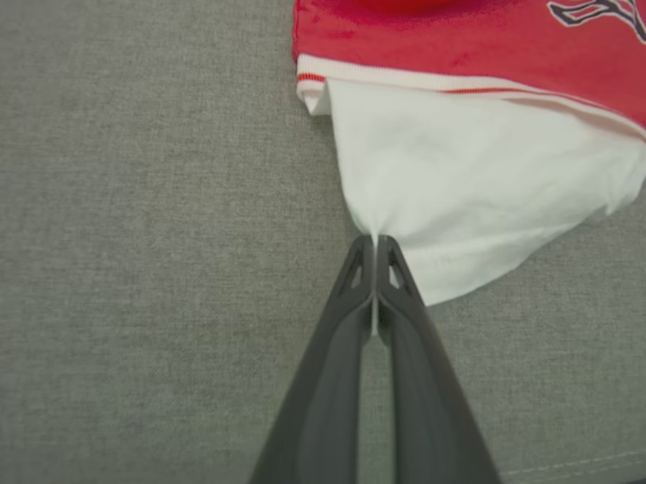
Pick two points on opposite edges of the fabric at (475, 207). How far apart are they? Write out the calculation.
Physical size ~ 7.9 cm
Edge pixels: (465, 293), (489, 99)
Size in pixels = sqrt((489 - 465)**2 + (293 - 99)**2) = 195 px
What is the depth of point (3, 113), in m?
0.12
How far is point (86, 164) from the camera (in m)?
0.12
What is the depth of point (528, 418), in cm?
12.7
